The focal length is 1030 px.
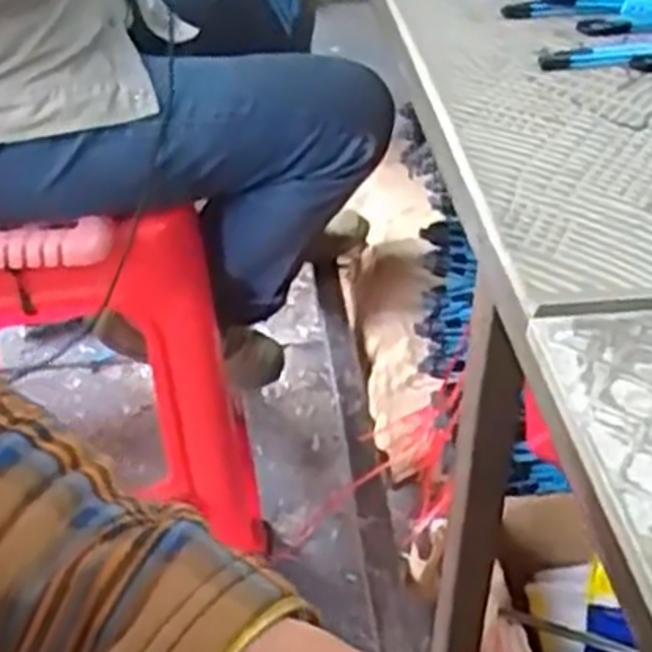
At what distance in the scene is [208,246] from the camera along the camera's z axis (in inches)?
41.58

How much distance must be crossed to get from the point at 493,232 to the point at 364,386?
839 millimetres

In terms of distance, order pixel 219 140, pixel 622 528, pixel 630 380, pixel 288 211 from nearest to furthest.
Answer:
pixel 622 528, pixel 630 380, pixel 219 140, pixel 288 211

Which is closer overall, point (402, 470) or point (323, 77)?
point (323, 77)

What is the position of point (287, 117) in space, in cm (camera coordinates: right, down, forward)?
(-3.6, -19.5, 95.0)

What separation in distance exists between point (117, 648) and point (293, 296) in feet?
4.381

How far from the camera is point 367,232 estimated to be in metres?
1.476

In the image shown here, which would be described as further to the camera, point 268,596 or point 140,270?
point 140,270

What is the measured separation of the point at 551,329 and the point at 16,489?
0.661 feet

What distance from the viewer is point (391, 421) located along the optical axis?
123.2 centimetres

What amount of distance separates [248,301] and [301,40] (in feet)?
0.930

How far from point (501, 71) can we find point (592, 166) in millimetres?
108

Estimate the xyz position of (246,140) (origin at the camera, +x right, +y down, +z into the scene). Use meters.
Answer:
(-0.073, -0.170, 0.937)

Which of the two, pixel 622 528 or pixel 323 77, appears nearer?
pixel 622 528

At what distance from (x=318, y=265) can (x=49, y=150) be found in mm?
653

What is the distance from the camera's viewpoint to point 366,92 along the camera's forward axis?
3.223ft

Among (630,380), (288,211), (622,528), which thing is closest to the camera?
(622,528)

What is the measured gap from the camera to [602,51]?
57.7 cm

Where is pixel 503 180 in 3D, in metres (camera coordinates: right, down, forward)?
(0.084, -0.068, 0.477)

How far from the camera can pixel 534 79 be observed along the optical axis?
0.555 meters

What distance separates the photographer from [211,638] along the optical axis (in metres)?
0.283

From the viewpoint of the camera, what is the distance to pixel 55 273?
0.938m

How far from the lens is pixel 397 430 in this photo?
121.9 centimetres
